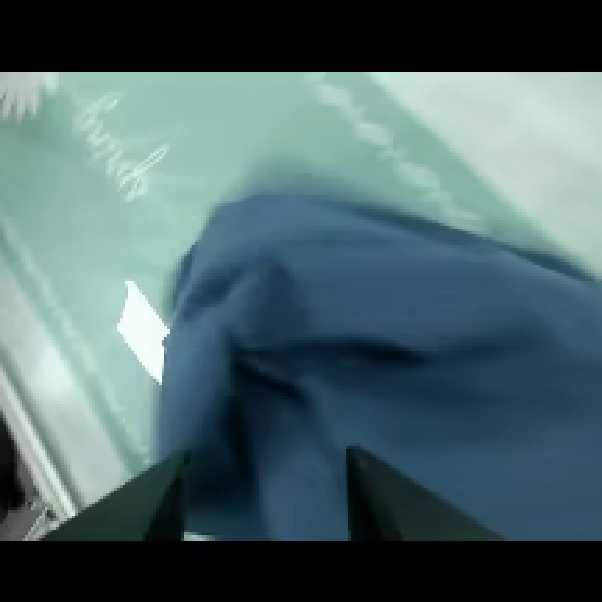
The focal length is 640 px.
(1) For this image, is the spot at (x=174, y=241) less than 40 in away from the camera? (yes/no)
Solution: yes
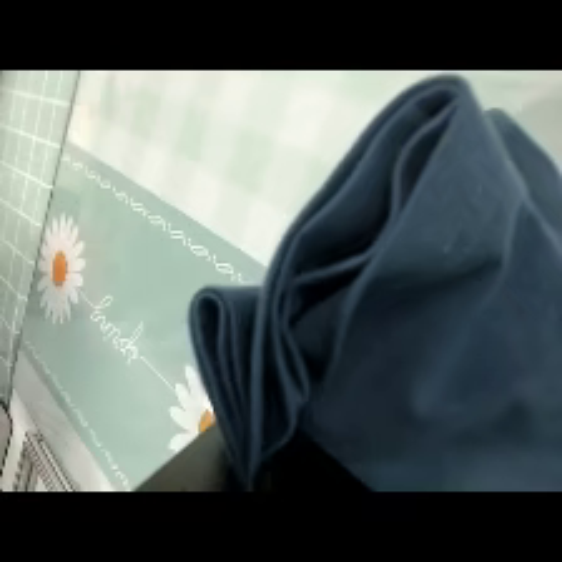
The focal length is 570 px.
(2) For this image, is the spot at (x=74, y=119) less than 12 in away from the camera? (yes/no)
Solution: no
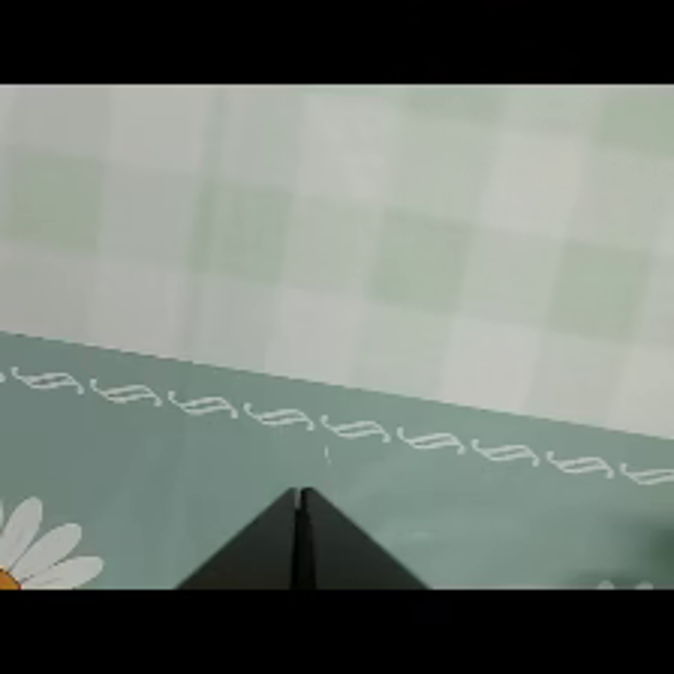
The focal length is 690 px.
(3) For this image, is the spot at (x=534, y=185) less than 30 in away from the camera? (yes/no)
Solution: yes
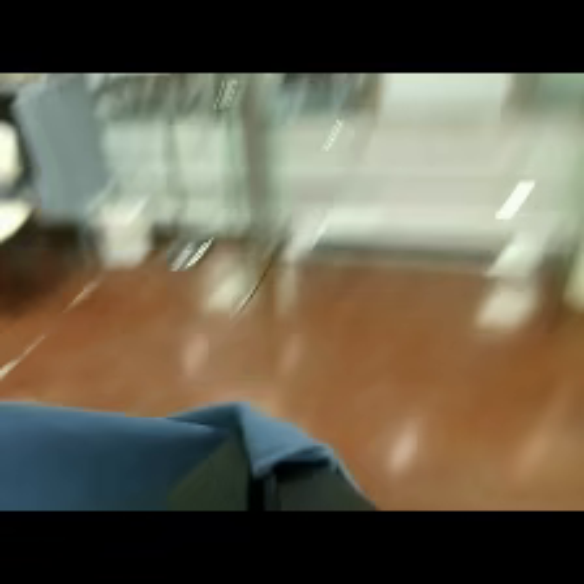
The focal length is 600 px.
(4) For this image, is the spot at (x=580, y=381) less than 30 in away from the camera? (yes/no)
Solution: no
